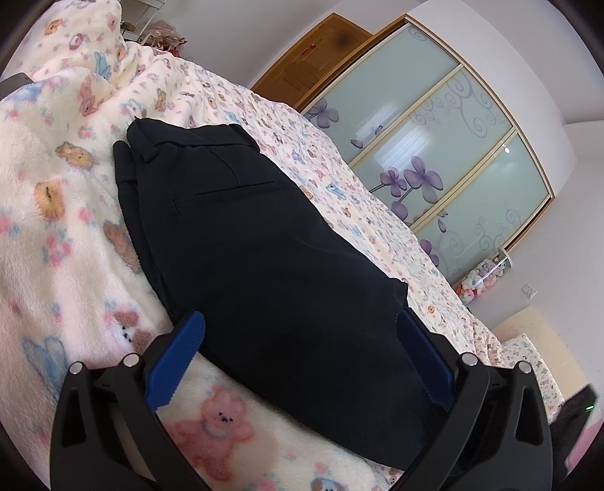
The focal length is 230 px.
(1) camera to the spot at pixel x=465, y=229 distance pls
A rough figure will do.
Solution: 1.9 meters
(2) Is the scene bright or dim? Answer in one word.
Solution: Bright
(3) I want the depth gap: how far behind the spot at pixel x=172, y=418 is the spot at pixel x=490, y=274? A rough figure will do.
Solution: 1.6 meters
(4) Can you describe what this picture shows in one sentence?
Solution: A folded black garment lies on a fluffy, animal-patterned blanket on a bed, with a gripper's blue-padded fingers in front and a wardrobe with frosted, flower-decorated doors in the background.
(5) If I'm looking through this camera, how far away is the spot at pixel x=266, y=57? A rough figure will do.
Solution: 2.3 meters
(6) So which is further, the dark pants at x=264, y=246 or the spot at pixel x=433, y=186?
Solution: the spot at pixel x=433, y=186
